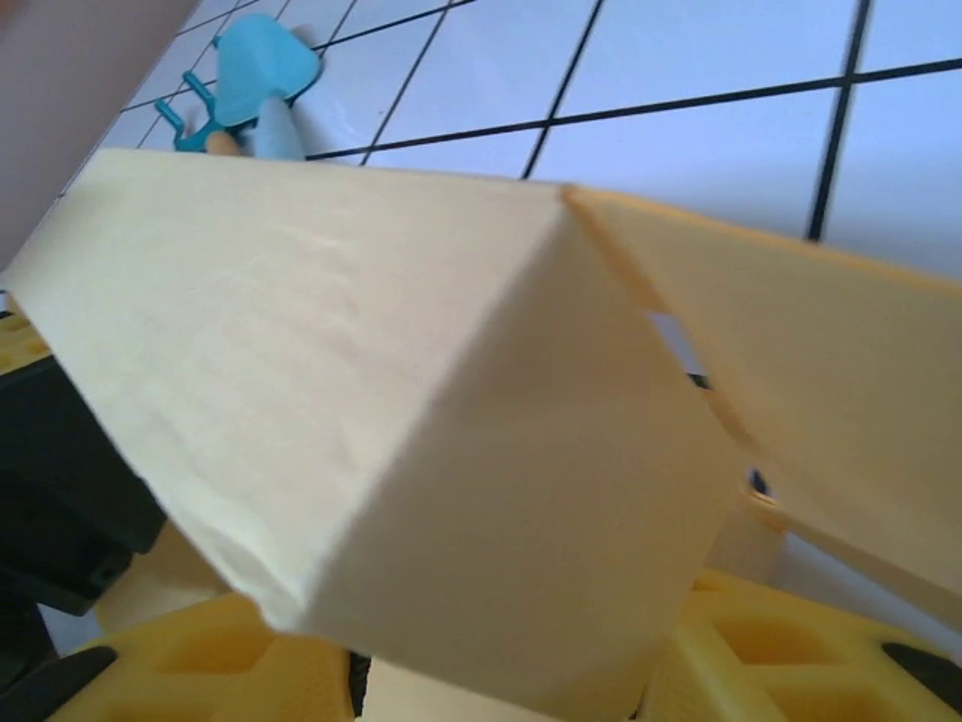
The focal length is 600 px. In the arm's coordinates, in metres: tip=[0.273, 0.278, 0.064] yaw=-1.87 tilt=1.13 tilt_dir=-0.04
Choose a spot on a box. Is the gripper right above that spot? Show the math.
Box: pixel (451, 421)
Where the gripper would land: (493, 586)
Error right in the picture ≈ 0.022 m (measured in the arm's xy plane; from this camera angle, the point appears left of the landing spot)
Error up in the picture ≈ 0.000 m
Picture right, in the arm's axes = (cos(yaw), sin(yaw)) = (cos(-1.87), sin(-1.87)) = (-0.295, -0.956)
Picture up, in the arm's axes = (-sin(yaw), cos(yaw)) = (0.956, -0.295)
Move = error right * picture right + error up * picture up = 0.022 * (-0.295, -0.956) + 0.000 * (0.956, -0.295) = (-0.006, -0.021) m
New position = tip + move = (0.273, 0.278) + (-0.006, -0.021) = (0.267, 0.257) m
Distance to move = sqrt((-0.006)^2 + (-0.021)^2) = 0.022 m
Lined up (within 0.02 m)? 0.022 >= 0.02, so no
